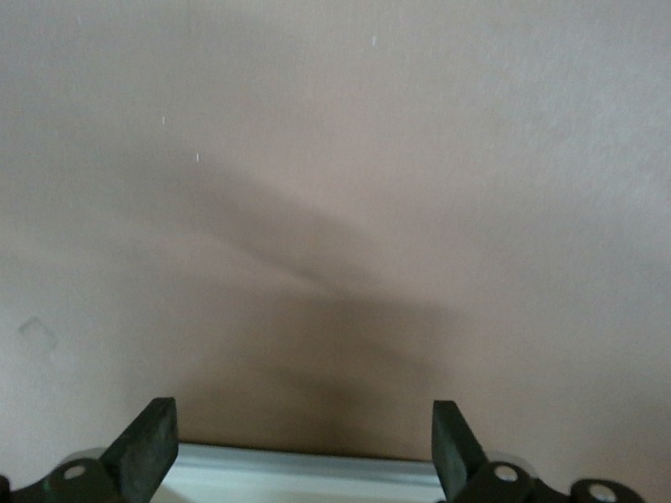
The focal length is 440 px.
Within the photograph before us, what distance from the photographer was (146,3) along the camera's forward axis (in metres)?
0.210

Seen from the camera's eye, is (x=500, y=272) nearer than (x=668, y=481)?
Yes

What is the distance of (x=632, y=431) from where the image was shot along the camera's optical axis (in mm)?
295

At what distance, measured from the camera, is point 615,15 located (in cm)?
20.2

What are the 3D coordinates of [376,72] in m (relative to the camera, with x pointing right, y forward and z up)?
(0.021, 0.217, 0.089)

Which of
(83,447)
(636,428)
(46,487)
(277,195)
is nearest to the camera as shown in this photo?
(46,487)

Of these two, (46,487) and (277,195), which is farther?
(277,195)

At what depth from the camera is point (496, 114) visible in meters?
0.221

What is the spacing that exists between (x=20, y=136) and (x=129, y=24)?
91 millimetres

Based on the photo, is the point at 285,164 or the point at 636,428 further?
the point at 636,428

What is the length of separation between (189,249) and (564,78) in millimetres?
220

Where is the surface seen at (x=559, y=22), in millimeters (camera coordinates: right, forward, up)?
(105, 204, 107)

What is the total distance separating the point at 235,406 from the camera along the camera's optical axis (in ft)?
0.999

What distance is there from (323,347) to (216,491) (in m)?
0.133

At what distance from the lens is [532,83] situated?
21.5 cm

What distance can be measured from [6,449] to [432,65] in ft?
1.351

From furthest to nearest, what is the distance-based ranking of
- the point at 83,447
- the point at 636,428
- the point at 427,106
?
the point at 83,447, the point at 636,428, the point at 427,106

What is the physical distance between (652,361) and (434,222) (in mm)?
171

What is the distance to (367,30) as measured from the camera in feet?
0.688

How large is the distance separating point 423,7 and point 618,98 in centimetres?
10.6

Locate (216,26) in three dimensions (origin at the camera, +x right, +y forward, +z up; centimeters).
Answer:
(-5.8, 21.2, 11.0)

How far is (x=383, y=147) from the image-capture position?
230mm

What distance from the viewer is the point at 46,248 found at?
0.866 feet
